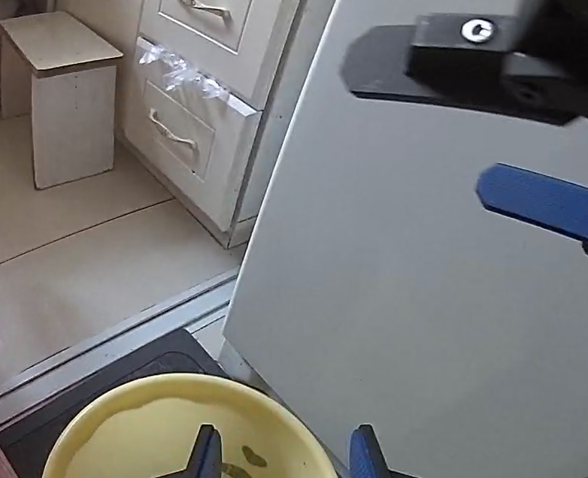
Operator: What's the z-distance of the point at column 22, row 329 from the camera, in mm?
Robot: About 590 mm.
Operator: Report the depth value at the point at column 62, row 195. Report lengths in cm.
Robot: About 82.2 cm.
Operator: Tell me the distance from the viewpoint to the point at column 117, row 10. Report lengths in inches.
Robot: About 30.3 in.
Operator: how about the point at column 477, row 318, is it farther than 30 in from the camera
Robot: Nope.
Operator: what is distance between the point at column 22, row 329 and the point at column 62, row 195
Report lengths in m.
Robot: About 0.321 m.
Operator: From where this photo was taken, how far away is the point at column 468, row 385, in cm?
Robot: About 34.3 cm.
